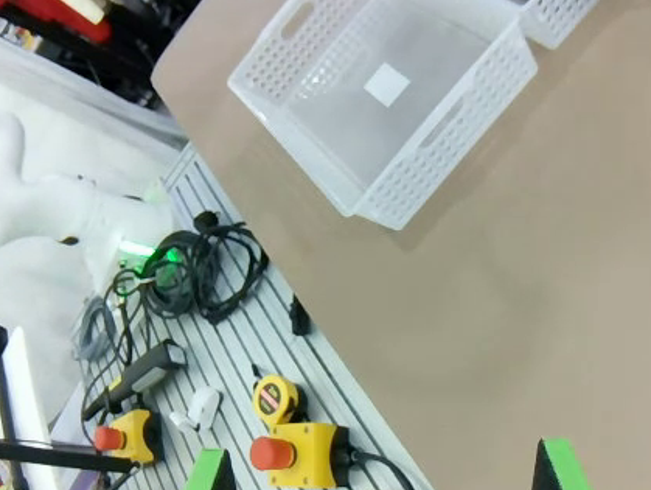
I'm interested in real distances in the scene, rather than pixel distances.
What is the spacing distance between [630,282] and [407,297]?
0.187 meters

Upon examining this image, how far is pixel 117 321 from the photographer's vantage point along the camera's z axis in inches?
39.95

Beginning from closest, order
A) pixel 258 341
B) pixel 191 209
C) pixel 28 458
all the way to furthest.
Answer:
pixel 28 458, pixel 258 341, pixel 191 209

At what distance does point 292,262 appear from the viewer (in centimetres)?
57.9

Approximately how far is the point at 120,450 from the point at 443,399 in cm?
60.4

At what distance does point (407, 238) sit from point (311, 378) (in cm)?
28.3

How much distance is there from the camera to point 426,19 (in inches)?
22.18

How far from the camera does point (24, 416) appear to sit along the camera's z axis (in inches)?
40.86

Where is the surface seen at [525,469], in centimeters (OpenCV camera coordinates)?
(14.1, 15.8, 36.2)

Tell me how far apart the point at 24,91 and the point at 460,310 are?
1.700 meters

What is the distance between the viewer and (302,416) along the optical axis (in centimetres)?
68.5

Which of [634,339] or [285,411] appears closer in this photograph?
[634,339]

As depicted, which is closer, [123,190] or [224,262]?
[224,262]

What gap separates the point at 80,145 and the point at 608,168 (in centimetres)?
182.8

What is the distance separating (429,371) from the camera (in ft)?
1.438

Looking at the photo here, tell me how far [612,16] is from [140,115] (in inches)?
78.40

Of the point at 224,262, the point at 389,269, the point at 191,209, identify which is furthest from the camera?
the point at 191,209

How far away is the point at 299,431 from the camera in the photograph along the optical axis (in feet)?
1.994

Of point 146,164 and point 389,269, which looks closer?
point 389,269

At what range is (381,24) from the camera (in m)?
0.605

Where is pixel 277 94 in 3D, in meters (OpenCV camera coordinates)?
(-0.059, -0.180, 0.661)

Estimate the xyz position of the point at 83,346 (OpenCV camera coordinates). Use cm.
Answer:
(-51.0, 20.0, 109.8)

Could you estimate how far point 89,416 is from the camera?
0.932 meters
